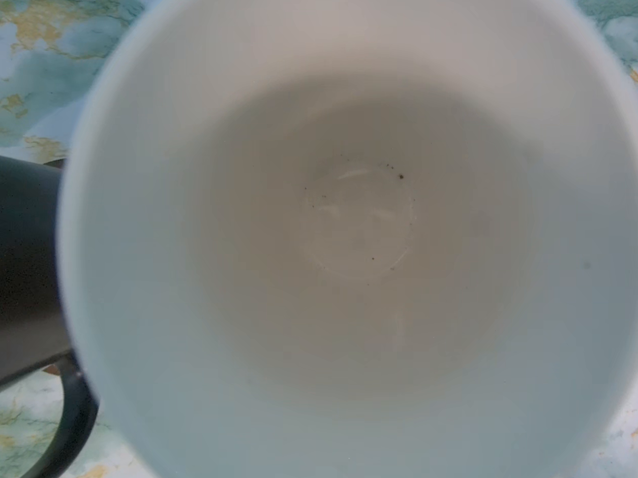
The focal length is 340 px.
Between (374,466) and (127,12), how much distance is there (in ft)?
0.785

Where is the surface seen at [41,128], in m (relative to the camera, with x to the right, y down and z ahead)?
(-0.152, -0.057, 0.202)

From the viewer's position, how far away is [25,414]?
21.1 centimetres

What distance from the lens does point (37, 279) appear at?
11.0 centimetres

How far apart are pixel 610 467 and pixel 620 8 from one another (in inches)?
10.73

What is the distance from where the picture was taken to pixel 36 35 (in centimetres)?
20.0

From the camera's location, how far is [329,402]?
79 millimetres

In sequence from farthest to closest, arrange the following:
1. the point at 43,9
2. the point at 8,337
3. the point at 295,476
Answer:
the point at 43,9 > the point at 8,337 > the point at 295,476

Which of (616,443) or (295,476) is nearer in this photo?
(295,476)

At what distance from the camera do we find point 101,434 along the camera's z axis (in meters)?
0.211

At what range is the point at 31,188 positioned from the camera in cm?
11.9

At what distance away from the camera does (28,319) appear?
0.108 m

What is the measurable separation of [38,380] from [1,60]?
0.167 m

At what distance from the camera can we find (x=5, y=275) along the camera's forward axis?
3.93 inches

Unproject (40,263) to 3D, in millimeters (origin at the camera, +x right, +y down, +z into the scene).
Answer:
(-83, 7, 111)

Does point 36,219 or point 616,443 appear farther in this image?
point 616,443

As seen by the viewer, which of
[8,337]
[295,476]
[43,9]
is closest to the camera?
[295,476]

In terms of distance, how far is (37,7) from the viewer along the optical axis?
0.654 ft

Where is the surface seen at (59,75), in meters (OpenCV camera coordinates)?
(-0.143, -0.085, 0.201)

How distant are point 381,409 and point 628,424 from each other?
0.778 feet

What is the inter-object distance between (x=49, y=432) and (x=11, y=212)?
0.542 feet

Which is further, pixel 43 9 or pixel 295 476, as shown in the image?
pixel 43 9

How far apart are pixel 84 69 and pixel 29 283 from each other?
0.476ft
